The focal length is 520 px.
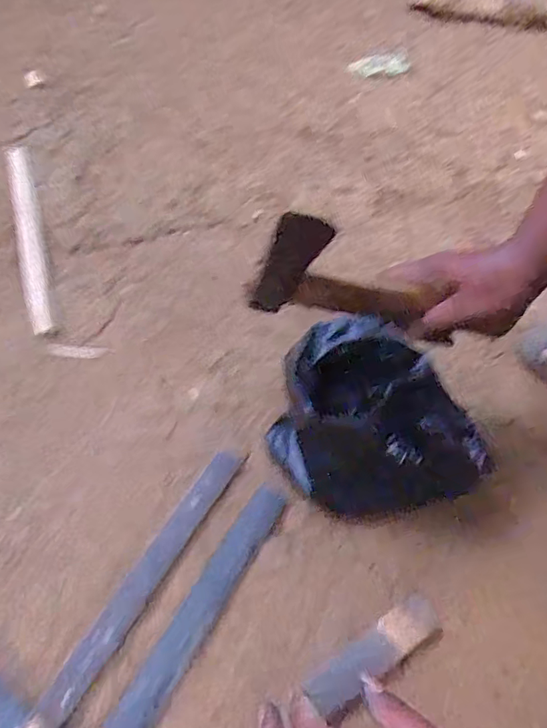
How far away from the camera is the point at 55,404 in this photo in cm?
57.1

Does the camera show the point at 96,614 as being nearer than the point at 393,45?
Yes

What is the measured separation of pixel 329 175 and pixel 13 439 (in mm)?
628

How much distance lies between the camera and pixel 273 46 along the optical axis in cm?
119.3

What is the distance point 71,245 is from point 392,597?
0.593 meters

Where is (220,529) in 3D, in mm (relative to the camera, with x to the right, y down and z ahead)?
(-50, 156, 490)

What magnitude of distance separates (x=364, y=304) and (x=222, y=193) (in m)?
0.485

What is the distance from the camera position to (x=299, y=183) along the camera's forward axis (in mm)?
857

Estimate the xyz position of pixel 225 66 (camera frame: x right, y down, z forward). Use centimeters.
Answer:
(-9.8, -61.0, 106.7)

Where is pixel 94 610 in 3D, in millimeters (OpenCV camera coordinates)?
(-151, 208, 440)

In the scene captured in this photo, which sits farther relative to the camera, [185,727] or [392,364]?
[392,364]

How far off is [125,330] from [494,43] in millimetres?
1204

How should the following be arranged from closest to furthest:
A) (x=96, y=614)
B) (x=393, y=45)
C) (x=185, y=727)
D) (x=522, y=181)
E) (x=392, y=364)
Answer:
(x=185, y=727), (x=96, y=614), (x=392, y=364), (x=522, y=181), (x=393, y=45)

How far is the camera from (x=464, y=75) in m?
1.152

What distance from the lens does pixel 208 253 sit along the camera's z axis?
74.5cm

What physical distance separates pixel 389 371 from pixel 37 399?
0.382 metres

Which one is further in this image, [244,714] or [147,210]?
[147,210]

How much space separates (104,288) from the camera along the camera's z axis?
0.679 m

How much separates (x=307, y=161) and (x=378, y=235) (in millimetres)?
200

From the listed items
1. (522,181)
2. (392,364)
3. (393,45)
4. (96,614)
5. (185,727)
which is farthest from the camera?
(393,45)

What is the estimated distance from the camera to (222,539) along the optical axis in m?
0.485

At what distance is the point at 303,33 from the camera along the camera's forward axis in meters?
1.212

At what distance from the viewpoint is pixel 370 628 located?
450 millimetres
